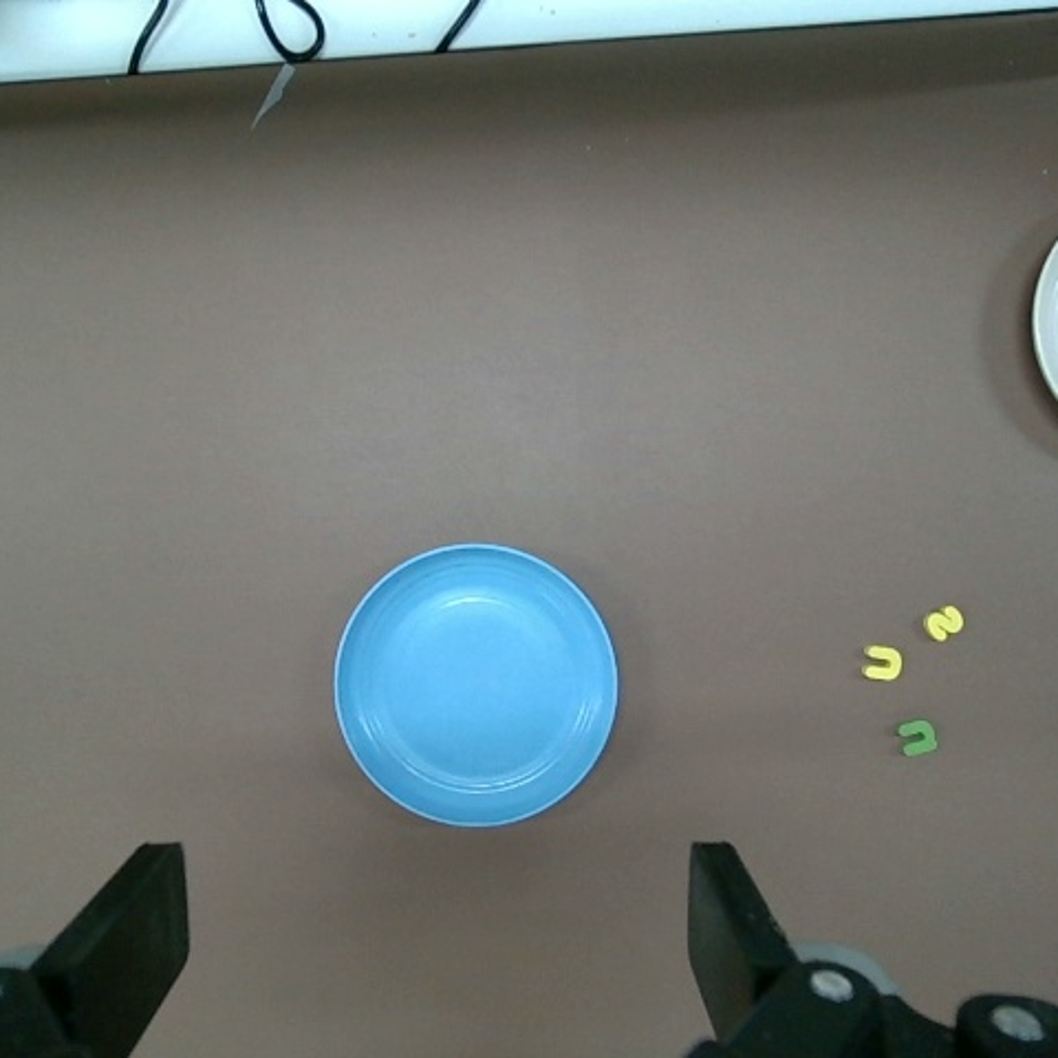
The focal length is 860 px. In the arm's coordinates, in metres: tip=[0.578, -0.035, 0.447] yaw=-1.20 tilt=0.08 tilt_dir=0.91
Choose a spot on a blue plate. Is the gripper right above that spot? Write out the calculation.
Blue plate: at (474, 666)
Going straight down, the gripper lands at: (507, 613)
Gap right in the picture ~ -0.024 m
Gap up in the picture ~ -0.038 m
Picture right, in the arm's axes = (cos(yaw), sin(yaw)) = (cos(-1.20), sin(-1.20)) = (0.362, -0.932)
Picture up, in the arm's axes = (-sin(yaw), cos(yaw)) = (0.932, 0.362)
Move = gap right * picture right + gap up * picture up = -0.024 * (0.362, -0.932) + (-0.038) * (0.932, 0.362) = (-0.044, 0.009) m
Target = tip + move = (0.578, -0.035) + (-0.044, 0.009) = (0.534, -0.026) m
Length of the move = sqrt((-0.044)**2 + 0.009**2) = 0.045 m
Lined up (within 0.02 m)? 0.045 >= 0.02, so no
